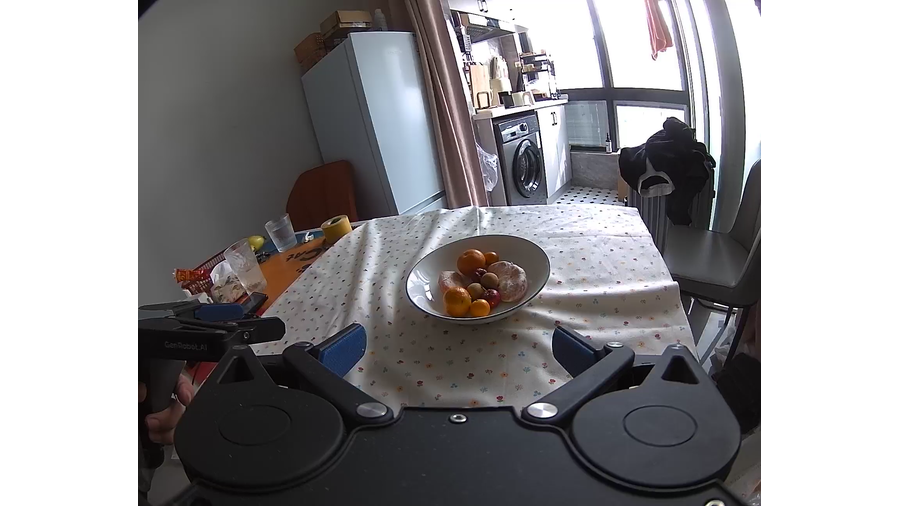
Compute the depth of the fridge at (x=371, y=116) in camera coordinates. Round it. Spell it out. One hundred five centimetres
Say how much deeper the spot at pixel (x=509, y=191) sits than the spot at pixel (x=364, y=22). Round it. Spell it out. Ninety-one centimetres
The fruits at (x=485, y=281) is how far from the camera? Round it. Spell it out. Forty centimetres
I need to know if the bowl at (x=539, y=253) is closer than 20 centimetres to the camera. No
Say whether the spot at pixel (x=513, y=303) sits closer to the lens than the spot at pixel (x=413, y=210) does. Yes
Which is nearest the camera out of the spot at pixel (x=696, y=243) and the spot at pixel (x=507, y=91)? The spot at pixel (x=696, y=243)
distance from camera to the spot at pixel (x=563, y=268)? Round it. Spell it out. Forty-three centimetres
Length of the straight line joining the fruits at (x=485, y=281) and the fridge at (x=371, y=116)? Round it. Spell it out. Ninety-eight centimetres
